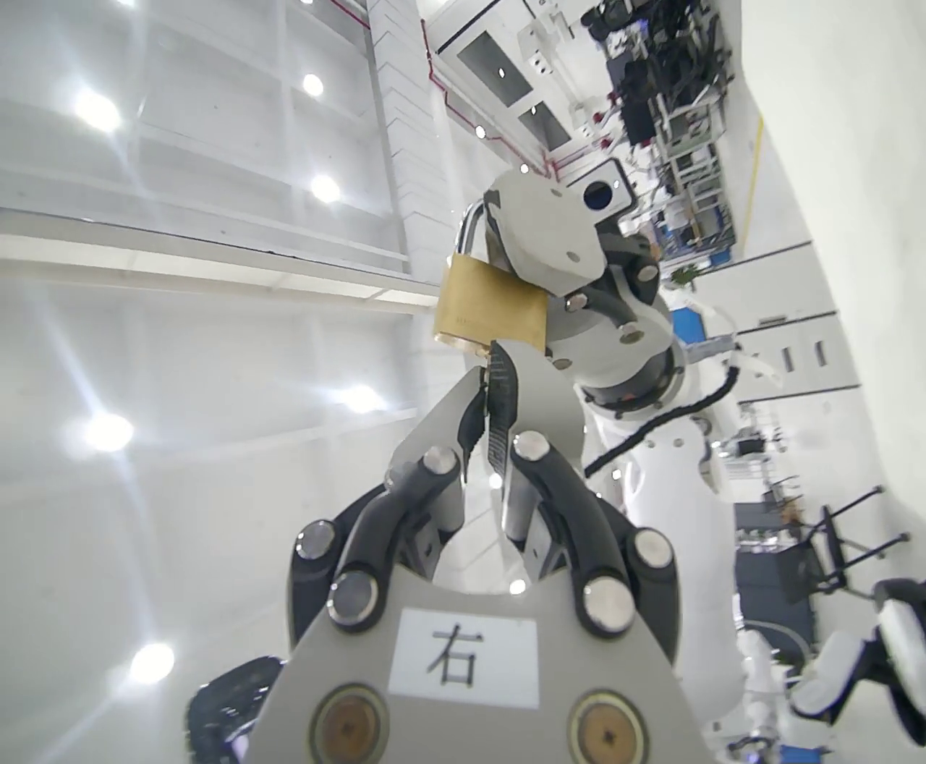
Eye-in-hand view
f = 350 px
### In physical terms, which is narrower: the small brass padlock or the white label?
The white label.

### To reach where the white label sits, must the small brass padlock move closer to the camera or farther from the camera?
Closer.

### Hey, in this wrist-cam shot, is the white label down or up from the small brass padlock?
Down.

